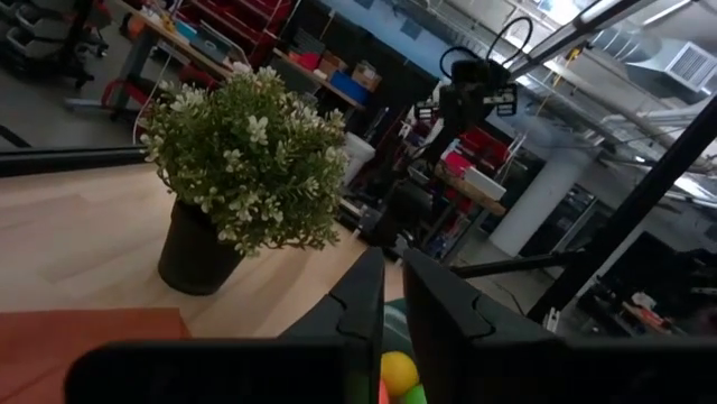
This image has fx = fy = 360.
What is the depth value of the surface at (175, 39), in m? Answer in a sentence.
From where the picture was taken, the surface at (175, 39) is about 2.3 metres away.
how far away is the surface at (692, 228) from the camera in this shot
Measure in m. Answer in a sentence.
From where the picture was taken, the surface at (692, 228) is about 4.2 metres away.
Could you estimate how far the surface at (577, 147) is from the camera, in m? Answer in a sentence.
As far as I can tell, the surface at (577, 147) is 4.5 metres from the camera.
What is the range offset of the surface at (579, 138) behind the surface at (452, 102), in m? Answer in a sentence.
The additional distance from the camera to the surface at (579, 138), beyond the surface at (452, 102), is 3.8 metres.
